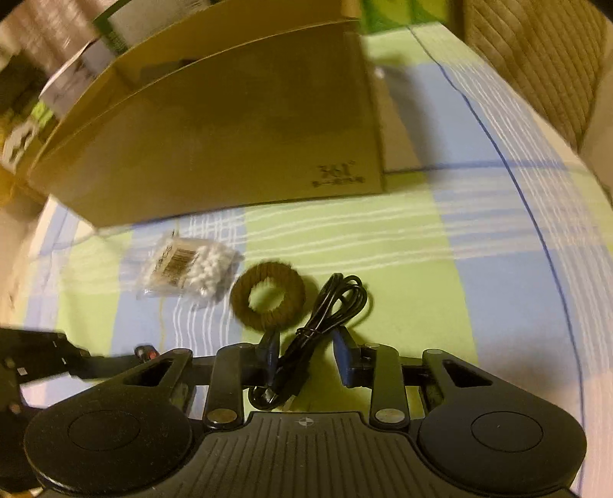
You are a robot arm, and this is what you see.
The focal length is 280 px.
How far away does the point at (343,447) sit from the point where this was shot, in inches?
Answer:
Roughly 1.9 in
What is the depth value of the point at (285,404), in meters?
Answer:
Roughly 0.149 m
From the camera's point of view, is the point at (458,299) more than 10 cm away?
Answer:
Yes
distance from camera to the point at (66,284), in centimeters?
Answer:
Roughly 27.2 cm
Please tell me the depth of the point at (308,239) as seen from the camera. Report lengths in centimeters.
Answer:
Roughly 20.3 cm
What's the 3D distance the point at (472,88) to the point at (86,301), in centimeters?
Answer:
Roughly 47.7 cm
